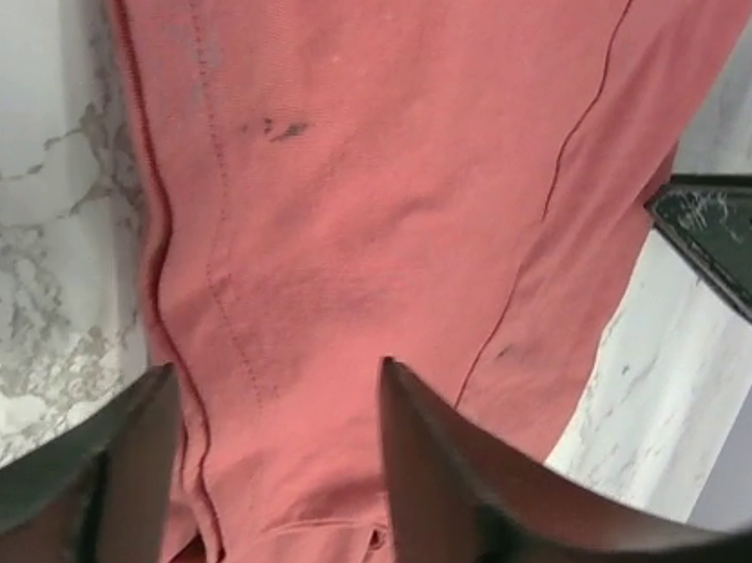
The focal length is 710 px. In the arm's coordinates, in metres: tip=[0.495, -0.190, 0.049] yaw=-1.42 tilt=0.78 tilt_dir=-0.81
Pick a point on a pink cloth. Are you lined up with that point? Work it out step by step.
Pink cloth: at (419, 73)
Going straight down, the gripper lands at: (203, 328)
Offset right in the image ≈ 0.067 m
Offset up in the image ≈ 0.051 m
Image right, in the arm's axes = (cos(yaw), sin(yaw)) = (cos(-1.42), sin(-1.42)) = (0.150, -0.989)
Image up, in the arm's axes = (-sin(yaw), cos(yaw)) = (0.989, 0.150)
Move = offset right × image right + offset up × image up = 0.067 × (0.150, -0.989) + 0.051 × (0.989, 0.150) = (0.060, -0.059) m
Target = tip + move = (0.495, -0.190) + (0.060, -0.059) = (0.555, -0.249) m
Distance to move = √(0.060² + (-0.059)²) = 0.084 m
Lined up (within 0.02 m)? 0.084 ≥ 0.02, so no
